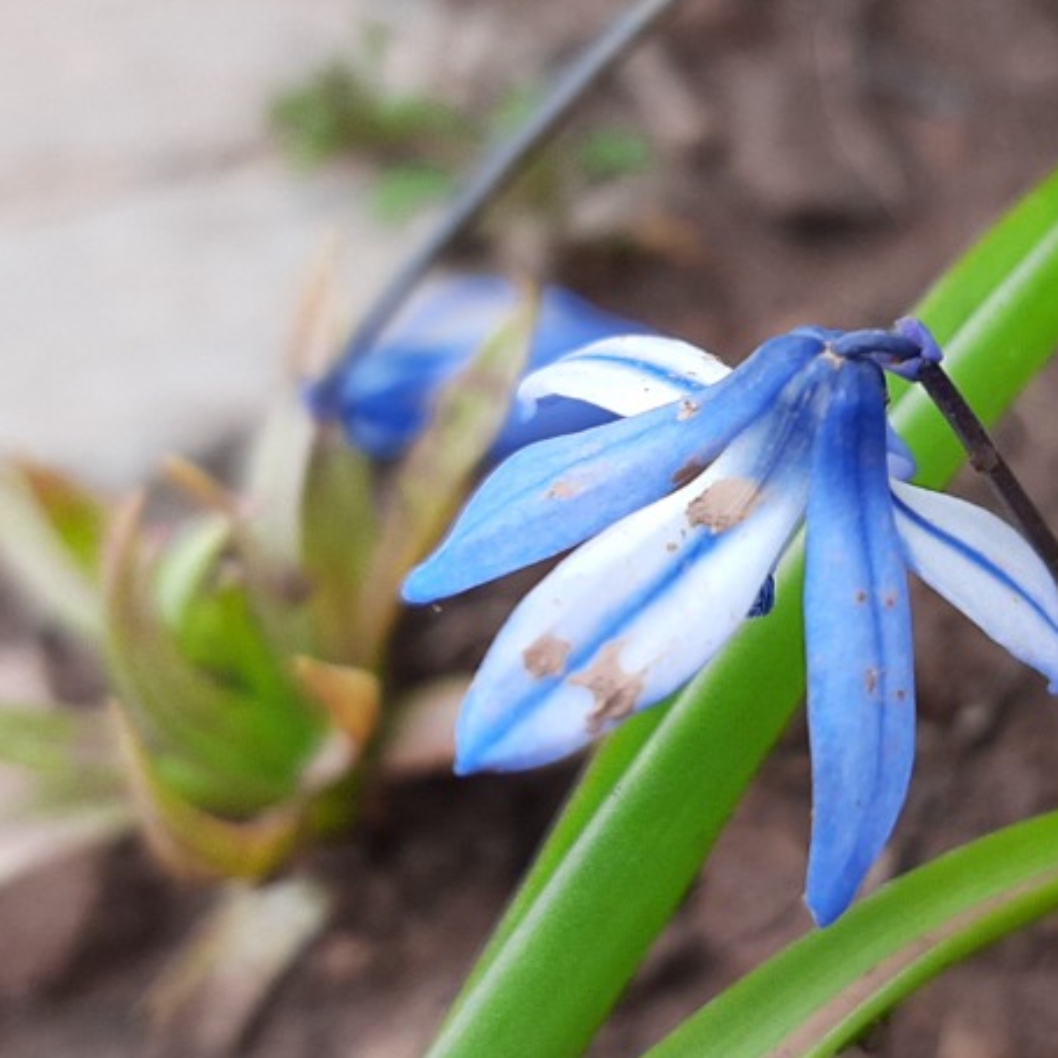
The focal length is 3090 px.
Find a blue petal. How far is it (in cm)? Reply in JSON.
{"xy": [856, 645], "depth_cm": 8.1}
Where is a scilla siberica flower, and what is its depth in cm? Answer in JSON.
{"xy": [719, 554], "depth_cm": 8.3}
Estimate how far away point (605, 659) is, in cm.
8.2
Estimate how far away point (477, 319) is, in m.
0.12
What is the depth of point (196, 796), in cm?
12.0
